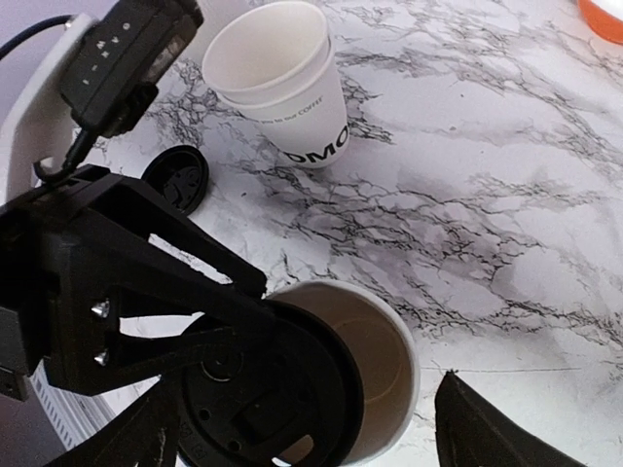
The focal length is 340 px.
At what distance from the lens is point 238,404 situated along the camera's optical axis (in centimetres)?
11.6

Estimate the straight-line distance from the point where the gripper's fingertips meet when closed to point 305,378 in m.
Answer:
0.023

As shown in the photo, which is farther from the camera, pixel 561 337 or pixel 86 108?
pixel 561 337

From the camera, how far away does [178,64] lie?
42.9 centimetres

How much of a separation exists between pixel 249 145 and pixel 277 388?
26.2cm

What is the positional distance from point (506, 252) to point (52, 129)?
28.0 cm

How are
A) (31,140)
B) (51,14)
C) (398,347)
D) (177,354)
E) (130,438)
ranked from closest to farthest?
(130,438) → (31,140) → (177,354) → (398,347) → (51,14)

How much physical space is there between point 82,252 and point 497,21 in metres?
0.421

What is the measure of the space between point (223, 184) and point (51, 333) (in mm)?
254

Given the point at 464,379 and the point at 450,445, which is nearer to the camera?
the point at 450,445

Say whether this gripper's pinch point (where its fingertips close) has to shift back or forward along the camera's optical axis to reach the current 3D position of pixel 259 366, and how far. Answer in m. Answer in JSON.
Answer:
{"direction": "forward", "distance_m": 0.027}

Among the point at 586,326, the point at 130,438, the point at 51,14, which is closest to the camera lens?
the point at 130,438

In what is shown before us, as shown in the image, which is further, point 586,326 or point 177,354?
point 586,326

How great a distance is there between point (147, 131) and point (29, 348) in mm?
382

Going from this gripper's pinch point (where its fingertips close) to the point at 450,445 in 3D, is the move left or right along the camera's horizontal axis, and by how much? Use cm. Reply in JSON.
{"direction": "right", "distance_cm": 4.3}

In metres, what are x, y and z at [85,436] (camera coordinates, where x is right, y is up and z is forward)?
(-0.262, -0.247, 0.292)

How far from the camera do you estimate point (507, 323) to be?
0.206 metres

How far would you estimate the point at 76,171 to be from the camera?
12.7cm

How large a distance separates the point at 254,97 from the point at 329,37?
0.060m

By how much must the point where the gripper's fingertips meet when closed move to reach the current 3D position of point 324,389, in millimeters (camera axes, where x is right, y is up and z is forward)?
(7, -7, 21)

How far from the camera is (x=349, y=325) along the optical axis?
140mm

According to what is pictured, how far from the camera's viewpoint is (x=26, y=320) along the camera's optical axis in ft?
0.247

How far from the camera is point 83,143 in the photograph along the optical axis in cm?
9.4

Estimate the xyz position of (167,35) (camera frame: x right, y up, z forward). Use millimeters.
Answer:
(-41, 60, 85)

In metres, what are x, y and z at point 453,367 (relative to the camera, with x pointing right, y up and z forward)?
(0.107, -0.097, 0.210)

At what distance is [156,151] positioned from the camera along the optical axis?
0.380m

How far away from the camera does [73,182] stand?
114 millimetres
